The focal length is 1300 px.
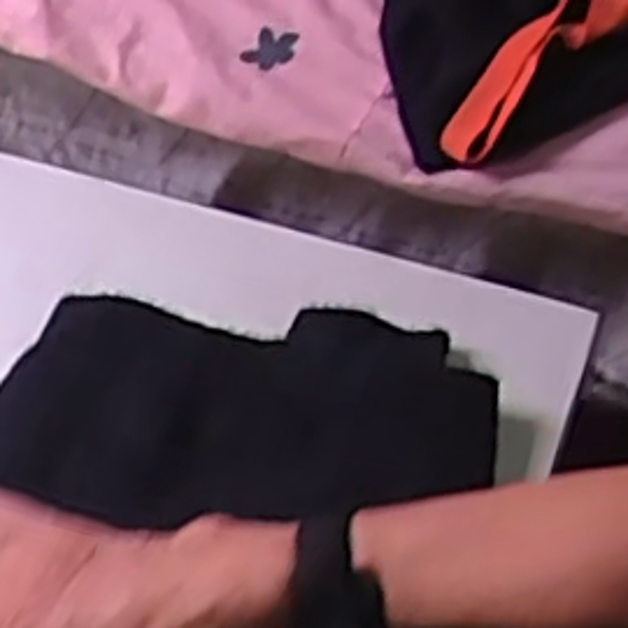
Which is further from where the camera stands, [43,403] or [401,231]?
[401,231]

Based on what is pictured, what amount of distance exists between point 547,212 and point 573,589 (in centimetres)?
30.2

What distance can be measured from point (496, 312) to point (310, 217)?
0.150m

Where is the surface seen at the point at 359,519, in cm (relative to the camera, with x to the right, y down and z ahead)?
(1.9, 8.6, 54.0)

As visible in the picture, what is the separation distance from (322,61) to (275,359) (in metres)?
0.191

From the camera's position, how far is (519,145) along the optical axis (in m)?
0.736

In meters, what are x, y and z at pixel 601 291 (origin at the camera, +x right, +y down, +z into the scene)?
(0.176, -0.013, 0.805)

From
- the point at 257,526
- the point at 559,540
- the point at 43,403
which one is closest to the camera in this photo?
the point at 559,540

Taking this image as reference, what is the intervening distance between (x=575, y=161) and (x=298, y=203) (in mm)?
186

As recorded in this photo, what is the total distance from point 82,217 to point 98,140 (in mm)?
87

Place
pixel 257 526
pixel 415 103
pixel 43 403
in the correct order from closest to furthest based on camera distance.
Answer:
pixel 257 526 < pixel 43 403 < pixel 415 103

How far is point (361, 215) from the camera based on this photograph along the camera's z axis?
820 millimetres

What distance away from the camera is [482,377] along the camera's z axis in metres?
0.690

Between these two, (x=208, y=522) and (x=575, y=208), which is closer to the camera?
(x=208, y=522)

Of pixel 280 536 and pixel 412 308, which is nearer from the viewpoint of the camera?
pixel 280 536

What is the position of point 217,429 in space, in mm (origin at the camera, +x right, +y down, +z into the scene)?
(-50, 60, 675)

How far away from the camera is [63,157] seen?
2.923 ft

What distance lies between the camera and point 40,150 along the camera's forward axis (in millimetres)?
891

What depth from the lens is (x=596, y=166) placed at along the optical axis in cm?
73.2

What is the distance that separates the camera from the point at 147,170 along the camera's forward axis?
874 mm

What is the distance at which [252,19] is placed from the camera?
802 mm

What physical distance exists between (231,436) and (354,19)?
281 mm

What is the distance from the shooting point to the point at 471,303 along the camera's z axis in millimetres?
767
